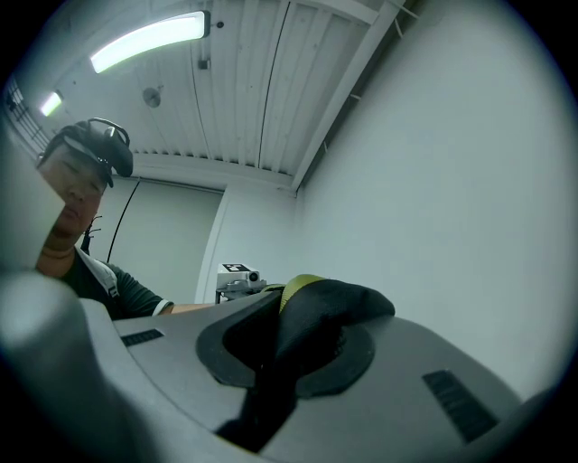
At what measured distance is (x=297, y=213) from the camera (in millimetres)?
1693

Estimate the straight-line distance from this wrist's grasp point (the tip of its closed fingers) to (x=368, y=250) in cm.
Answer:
63.0

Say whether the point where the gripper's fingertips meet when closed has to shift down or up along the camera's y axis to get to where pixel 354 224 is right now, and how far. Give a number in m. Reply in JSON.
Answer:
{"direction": "up", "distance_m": 0.080}

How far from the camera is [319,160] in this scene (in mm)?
1496

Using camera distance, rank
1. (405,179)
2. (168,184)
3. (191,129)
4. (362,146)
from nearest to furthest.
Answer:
(405,179) < (362,146) < (191,129) < (168,184)

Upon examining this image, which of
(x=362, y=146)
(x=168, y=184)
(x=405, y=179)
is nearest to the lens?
(x=405, y=179)

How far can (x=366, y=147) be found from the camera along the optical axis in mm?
813

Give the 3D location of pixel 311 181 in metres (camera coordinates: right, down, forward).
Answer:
(0.256, -0.605, 1.657)

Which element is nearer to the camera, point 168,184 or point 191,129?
point 191,129

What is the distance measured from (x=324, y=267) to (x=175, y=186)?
2.23 metres

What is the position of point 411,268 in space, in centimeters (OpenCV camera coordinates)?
(41.3, 13.3, 36.9)

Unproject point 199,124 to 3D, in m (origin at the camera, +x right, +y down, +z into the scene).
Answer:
(-1.042, -1.193, 1.150)

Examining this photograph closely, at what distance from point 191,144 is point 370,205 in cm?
214.5

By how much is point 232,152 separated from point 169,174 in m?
1.02

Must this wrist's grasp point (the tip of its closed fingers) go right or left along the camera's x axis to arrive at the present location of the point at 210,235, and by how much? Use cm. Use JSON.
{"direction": "left", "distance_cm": 88.7}

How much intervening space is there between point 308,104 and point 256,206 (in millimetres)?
1214

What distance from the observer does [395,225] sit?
19.21 inches

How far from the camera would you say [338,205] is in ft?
3.29

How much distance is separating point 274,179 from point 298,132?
677mm

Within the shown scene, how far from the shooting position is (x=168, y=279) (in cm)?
130.8

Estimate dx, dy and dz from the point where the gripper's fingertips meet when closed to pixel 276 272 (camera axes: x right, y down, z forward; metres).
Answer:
(-0.146, 0.421, 1.342)

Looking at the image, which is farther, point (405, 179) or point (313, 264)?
point (313, 264)

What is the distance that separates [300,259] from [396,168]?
44.69 inches

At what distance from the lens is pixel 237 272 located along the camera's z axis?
267mm

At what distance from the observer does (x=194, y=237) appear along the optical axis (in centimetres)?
151.8

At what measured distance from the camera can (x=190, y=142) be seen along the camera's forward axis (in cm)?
136.8

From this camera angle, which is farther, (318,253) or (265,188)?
(265,188)
